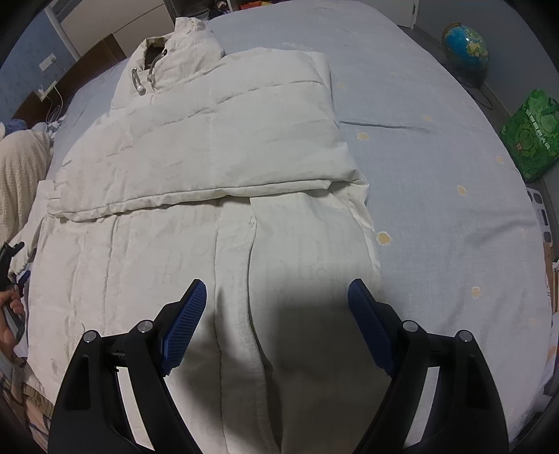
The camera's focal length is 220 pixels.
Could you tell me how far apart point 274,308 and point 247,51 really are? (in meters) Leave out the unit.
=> 0.364
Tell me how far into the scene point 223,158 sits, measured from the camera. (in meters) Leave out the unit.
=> 0.166
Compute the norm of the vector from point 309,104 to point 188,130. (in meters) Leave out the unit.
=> 0.122
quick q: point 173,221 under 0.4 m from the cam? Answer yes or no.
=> yes
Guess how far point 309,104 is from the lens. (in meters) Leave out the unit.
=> 0.165
